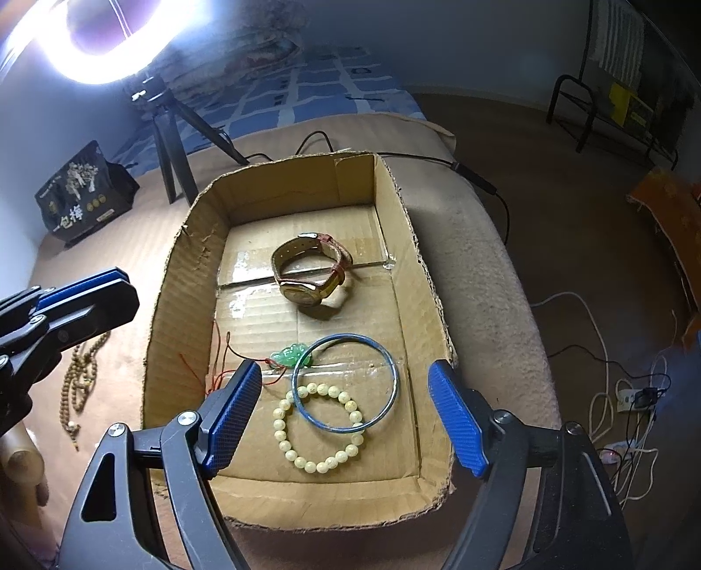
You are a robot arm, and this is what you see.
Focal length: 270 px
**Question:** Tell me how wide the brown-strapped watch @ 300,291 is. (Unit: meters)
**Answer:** 0.058 m

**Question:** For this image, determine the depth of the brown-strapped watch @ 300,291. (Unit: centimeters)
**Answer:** 19.7 cm

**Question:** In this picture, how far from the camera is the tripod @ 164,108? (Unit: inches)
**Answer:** 7.7 in

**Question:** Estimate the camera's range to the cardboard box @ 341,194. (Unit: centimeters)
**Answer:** 25.3 cm

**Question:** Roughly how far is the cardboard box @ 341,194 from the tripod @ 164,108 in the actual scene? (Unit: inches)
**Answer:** 9.2 in

